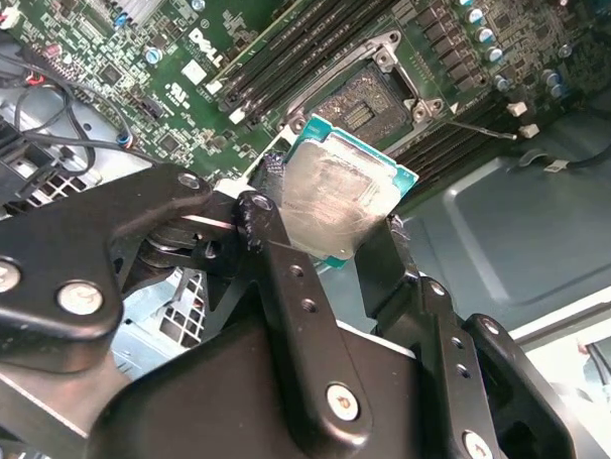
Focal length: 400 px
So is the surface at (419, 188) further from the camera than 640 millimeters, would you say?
No

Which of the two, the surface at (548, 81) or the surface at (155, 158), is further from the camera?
The surface at (155, 158)

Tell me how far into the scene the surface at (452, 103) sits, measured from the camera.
Approx. 278 millimeters

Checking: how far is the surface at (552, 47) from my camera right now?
Approx. 257 millimeters

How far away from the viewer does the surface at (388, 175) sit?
Approx. 141 millimeters

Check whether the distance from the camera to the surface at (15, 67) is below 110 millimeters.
No

